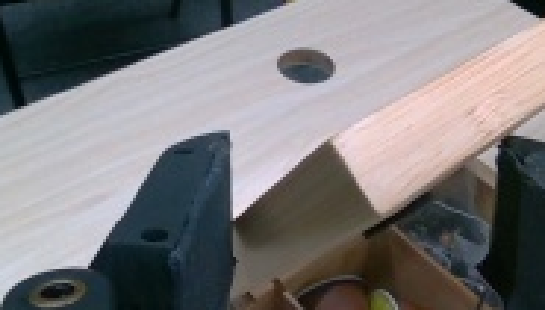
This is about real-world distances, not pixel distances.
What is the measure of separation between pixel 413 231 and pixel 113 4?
1543 mm

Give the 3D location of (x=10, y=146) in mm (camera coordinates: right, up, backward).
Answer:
(-184, 6, -464)

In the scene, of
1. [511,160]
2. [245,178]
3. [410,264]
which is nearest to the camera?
[511,160]

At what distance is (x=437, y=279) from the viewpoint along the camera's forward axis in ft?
1.03

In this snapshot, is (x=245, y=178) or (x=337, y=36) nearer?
(x=245, y=178)

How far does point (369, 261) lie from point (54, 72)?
4.326ft

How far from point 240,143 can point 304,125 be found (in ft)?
0.18

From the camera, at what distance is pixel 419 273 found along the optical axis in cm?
32.4

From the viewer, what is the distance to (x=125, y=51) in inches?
62.93

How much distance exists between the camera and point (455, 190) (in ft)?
1.17

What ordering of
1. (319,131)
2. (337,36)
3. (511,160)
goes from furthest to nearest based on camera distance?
(337,36), (319,131), (511,160)

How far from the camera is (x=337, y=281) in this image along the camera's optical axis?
32.0 cm

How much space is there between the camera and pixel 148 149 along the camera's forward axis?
470mm

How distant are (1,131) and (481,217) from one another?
1.114 feet

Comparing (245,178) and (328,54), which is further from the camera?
(328,54)

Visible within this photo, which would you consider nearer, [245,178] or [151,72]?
[245,178]

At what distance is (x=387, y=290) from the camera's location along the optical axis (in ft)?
1.13

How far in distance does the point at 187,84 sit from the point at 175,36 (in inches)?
46.08

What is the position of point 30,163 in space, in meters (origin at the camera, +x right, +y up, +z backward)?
(-0.166, -0.006, -0.453)

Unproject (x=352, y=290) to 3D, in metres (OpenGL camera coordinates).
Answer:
(0.041, -0.068, -0.322)

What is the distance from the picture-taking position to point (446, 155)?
8.1 cm

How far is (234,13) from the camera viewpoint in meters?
1.69

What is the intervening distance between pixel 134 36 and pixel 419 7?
44.92 inches
